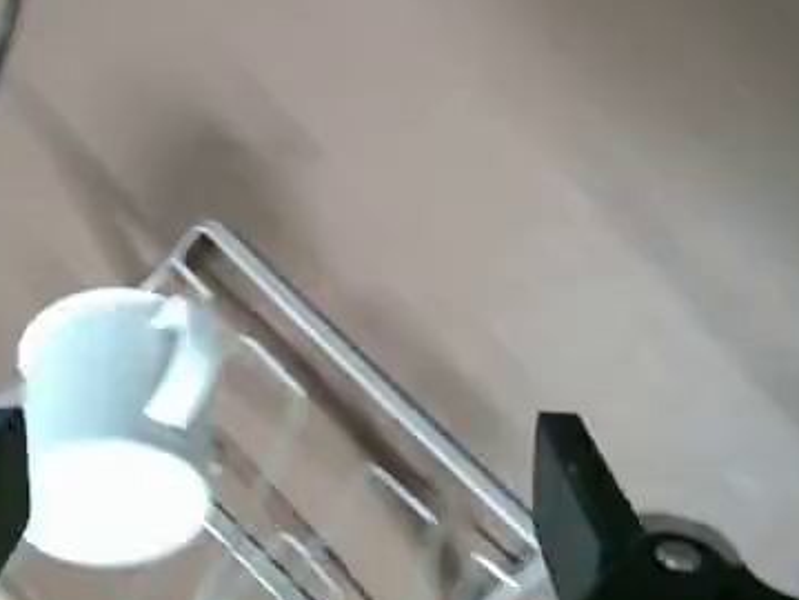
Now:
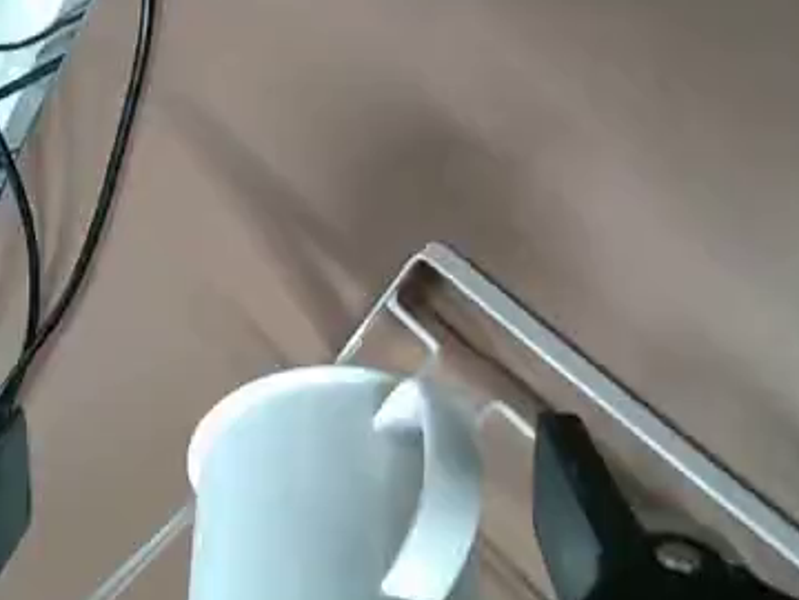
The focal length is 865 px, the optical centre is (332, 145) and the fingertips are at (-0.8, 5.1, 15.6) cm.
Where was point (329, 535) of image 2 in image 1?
[114, 383]
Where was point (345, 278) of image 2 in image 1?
[146, 244]
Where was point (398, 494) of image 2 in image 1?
[159, 363]
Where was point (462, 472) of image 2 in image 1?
[204, 351]
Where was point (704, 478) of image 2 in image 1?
[385, 397]
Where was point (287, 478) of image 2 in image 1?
[90, 350]
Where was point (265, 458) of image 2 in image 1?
[78, 339]
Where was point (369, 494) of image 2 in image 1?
[142, 362]
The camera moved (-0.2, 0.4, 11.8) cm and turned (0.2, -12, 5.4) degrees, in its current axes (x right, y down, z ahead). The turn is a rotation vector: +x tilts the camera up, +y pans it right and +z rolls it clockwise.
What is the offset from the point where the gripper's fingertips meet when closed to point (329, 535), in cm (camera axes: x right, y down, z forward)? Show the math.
In image 1: (114, 383)
Lens distortion: small
Corrected for the turn = (114, 383) rotated by (-0.2, 12, -5.4) degrees = (322, 390)
Shift in y = 390 - 535 = -145 px
Pixels from centre = 390 - 145 = 245 px
Depth = (focal length · move down - pixels from centre · move ahead) / shift = (865 · 0.4 - 245 · 11.8) / (-145) = (346 - 2891) / (-145) = -2545 / (-145) = 17.6 cm
Right of the camera = (x - centre x) · depth / focal length = (329 - 332) · 17.6 / 865 = -0.1 cm
Down from the camera = (y - centre y) · depth / focal length = (535 - 145) · 17.6 / 865 = 7.9 cm
From the fingertips = (right, down, depth) - fingertips = (-0.1, 7.9, 17.6) - (-0.8, 5.1, 15.6) = (0.7, 2.8, 2.0) cm
Between the fingers? no
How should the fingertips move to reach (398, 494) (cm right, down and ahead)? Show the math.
In image 1: (159, 363)
Lens distortion: small
Corrected for the turn = (159, 363) rotated by (-0.2, 12, -5.4) degrees = (363, 369)
Shift in y = 369 - 494 = -125 px
Pixels from centre = 369 - 145 = 224 px
Depth = (focal length · move down - pixels from centre · move ahead) / shift = (865 · 0.4 - 224 · 11.8) / (-125) = (346 - 2643.2) / (-125) = -2297.2 / (-125) = 18.4 cm
Right of the camera = (x - centre x) · depth / focal length = (398 - 332) · 18.4 / 865 = 1.4 cm
Down from the camera = (y - centre y) · depth / focal length = (494 - 145) · 18.4 / 865 = 7.4 cm
From the fingertips = (right, down, depth) - fingertips = (1.4, 7.4, 18.4) - (-0.8, 5.1, 15.6) = (2.2, 2.3, 2.8) cm
Between the fingers? no
